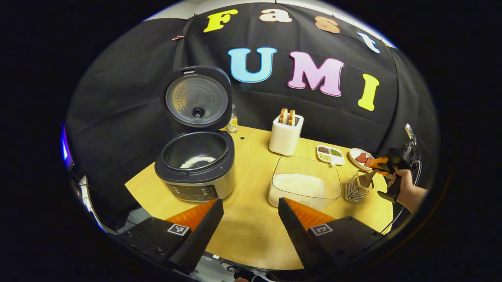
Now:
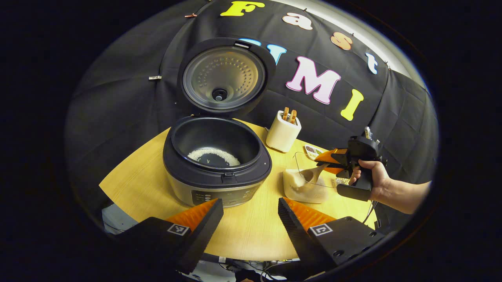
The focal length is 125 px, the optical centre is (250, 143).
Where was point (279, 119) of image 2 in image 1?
[275, 122]
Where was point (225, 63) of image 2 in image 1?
[190, 88]
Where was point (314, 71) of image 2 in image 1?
[313, 63]
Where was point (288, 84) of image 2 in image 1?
[289, 83]
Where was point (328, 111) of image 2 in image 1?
[343, 103]
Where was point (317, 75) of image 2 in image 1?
[318, 67]
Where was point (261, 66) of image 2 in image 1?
[218, 84]
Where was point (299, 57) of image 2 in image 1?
[291, 53]
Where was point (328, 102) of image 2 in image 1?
[339, 94]
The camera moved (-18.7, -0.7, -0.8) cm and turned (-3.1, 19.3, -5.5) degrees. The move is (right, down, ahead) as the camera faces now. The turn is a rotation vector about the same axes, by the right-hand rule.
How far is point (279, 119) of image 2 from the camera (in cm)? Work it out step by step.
Same point in image 1: (275, 122)
Lens distortion: small
Corrected for the turn = (275, 122) rotated by (3.1, -19.3, 5.5) degrees = (235, 116)
Parallax in x = 235 − 279 = -44 px
Pixels from centre = 235 − 250 = -15 px
Depth = (focal length × move right − pixels from centre × move ahead) / parallax = (125 × (-18.7) − (-15) × (-0.8)) / (-44) = (-2337.5 − 12) / (-44) = -2349.5 / (-44) = 53.4 cm
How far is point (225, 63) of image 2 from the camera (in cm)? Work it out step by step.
Same point in image 1: (190, 88)
Lens distortion: too large to triangulate
Depth ≈ 22.6 cm
